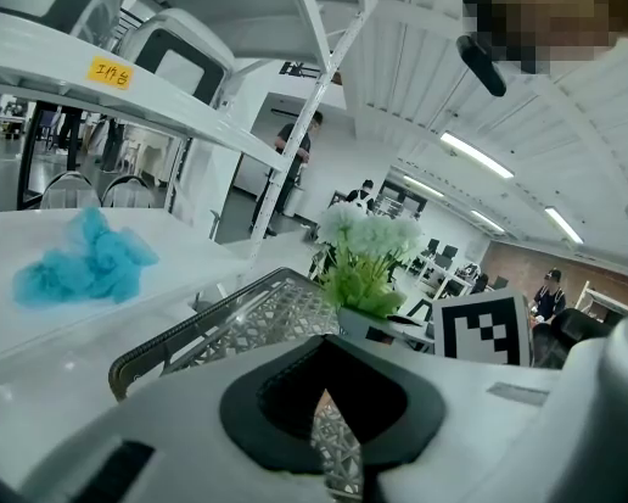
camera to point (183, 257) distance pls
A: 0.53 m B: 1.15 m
A
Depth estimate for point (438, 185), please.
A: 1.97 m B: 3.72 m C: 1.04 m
B
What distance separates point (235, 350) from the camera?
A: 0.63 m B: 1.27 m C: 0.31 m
C
